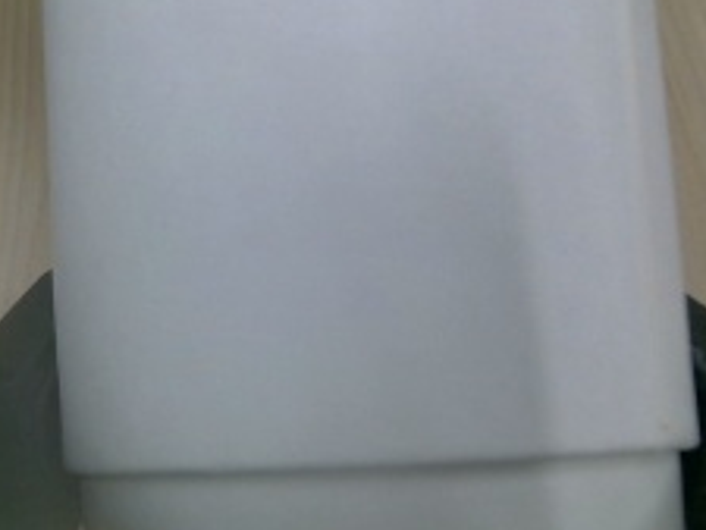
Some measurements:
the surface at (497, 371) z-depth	7.0 cm
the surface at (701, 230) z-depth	23.2 cm
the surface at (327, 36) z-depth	6.8 cm
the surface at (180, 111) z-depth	6.9 cm
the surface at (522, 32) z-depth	7.1 cm
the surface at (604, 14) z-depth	7.6 cm
